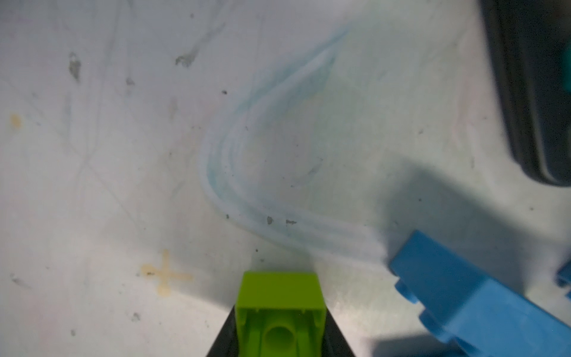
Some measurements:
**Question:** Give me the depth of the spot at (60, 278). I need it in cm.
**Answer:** 9.6 centimetres or so.

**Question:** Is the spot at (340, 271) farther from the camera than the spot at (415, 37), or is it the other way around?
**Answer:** Probably the spot at (340, 271).

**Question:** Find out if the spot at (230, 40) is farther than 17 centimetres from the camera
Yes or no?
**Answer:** no

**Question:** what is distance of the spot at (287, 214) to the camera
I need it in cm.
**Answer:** Around 8.5 centimetres.

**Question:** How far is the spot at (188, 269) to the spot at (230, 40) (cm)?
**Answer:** I get 8.9 centimetres.

